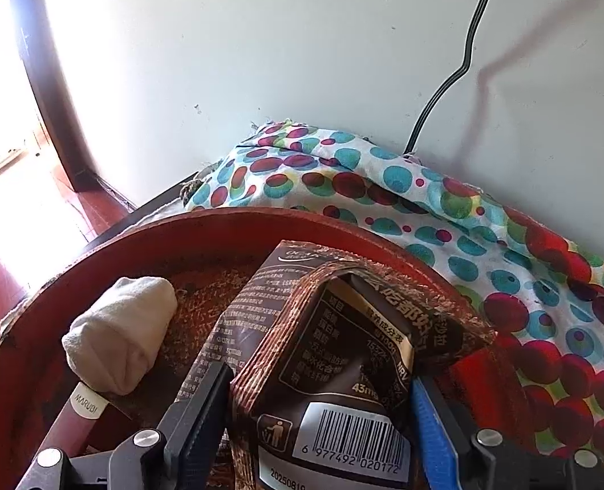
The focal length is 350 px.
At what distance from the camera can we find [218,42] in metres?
0.447

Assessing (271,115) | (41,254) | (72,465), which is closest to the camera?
(72,465)

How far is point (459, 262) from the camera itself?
240 millimetres

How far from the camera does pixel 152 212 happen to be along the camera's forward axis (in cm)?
59.9

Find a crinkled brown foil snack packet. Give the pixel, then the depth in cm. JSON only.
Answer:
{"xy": [336, 406], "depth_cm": 9.3}

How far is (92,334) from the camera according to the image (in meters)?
0.165

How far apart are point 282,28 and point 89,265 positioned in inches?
12.97

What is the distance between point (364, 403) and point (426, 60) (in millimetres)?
296

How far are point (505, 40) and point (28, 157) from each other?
3.469m

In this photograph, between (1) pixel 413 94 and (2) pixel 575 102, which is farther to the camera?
(1) pixel 413 94

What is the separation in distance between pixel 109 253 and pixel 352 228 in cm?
17.8

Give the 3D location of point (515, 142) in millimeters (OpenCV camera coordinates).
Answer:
(182, -94, 254)

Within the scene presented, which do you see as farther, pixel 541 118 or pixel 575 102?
pixel 541 118

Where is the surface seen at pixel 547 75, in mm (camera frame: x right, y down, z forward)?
(188, -140, 202)

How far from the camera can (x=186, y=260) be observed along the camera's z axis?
0.850 feet

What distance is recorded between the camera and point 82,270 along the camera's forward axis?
22.6cm

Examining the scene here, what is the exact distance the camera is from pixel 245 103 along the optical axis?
1.586ft

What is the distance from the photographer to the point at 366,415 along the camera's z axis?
8.9 cm
